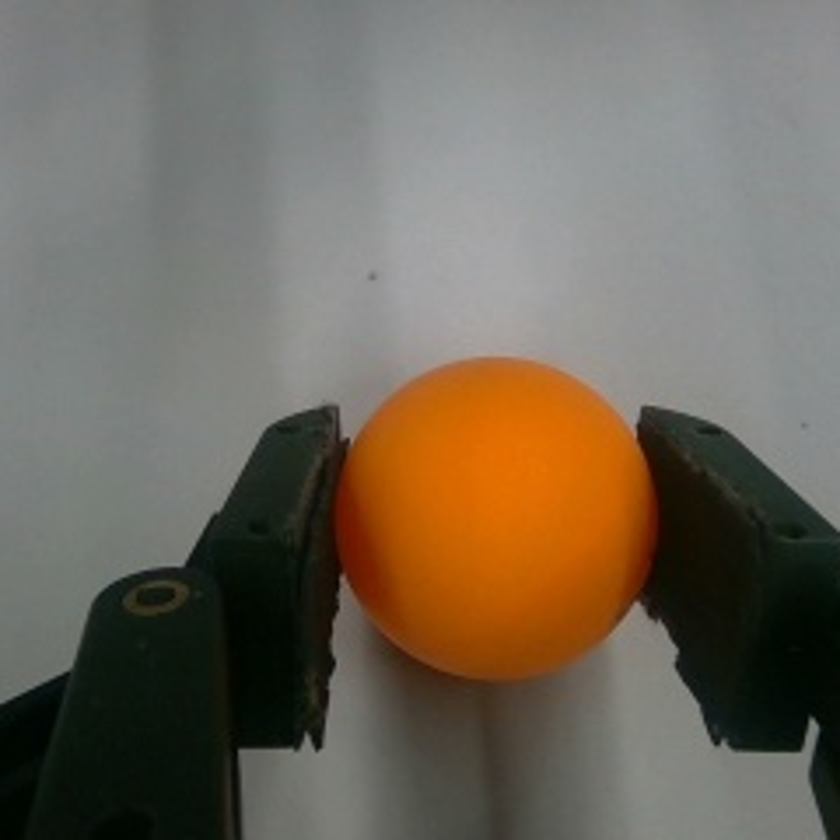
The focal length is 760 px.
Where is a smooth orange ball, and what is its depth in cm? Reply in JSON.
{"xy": [498, 495], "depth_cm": 7.6}
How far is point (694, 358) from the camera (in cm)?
13.1
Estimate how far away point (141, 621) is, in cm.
6.2
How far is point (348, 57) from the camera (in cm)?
14.3
